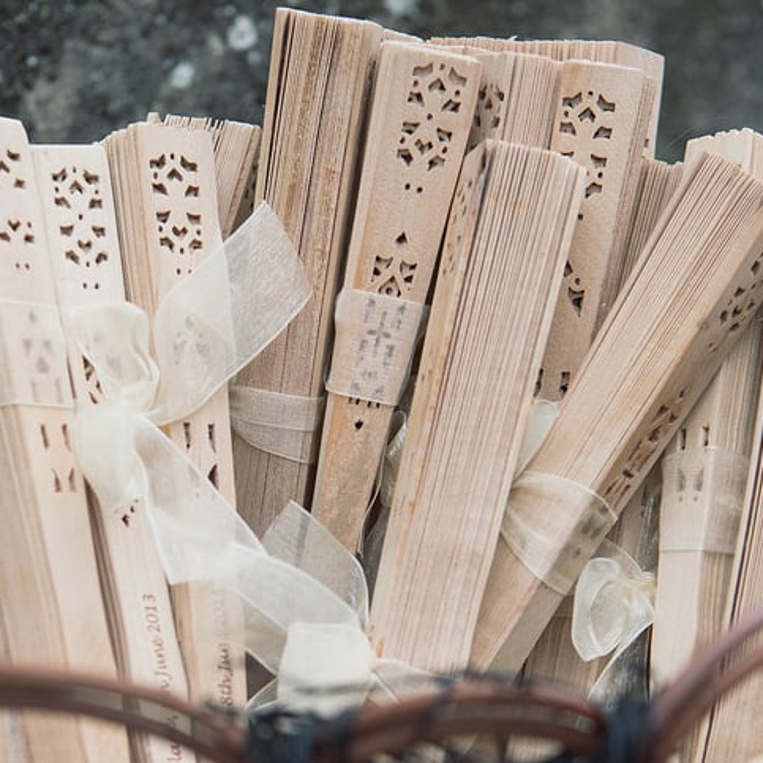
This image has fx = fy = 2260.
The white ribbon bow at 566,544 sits 77.3 centimetres from the camera.
